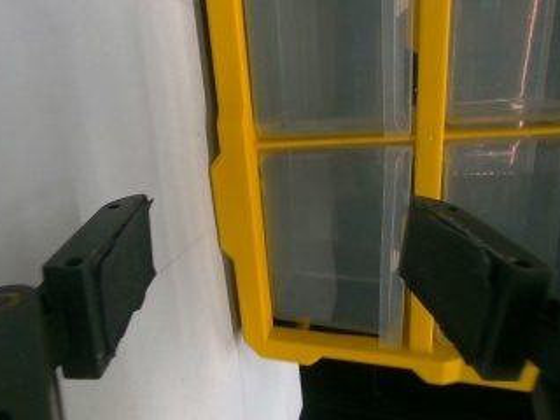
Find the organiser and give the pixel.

<235, 175>

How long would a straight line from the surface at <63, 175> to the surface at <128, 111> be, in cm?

Approx. 4.2 cm

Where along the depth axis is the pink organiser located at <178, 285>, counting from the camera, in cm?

Can't see any pink organiser

